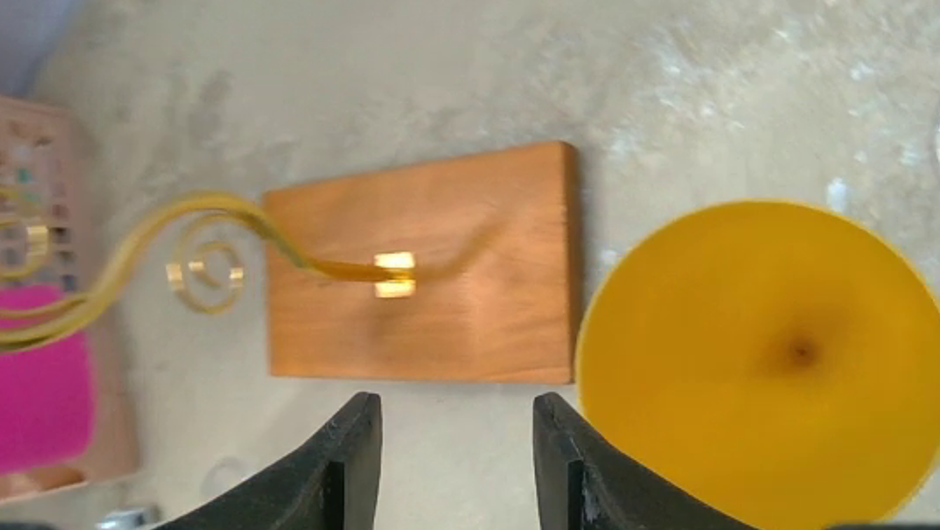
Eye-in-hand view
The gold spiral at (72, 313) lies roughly 6 inches from the fingertips.
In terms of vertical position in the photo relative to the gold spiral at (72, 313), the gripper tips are further down.
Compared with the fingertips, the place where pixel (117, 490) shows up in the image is lower.
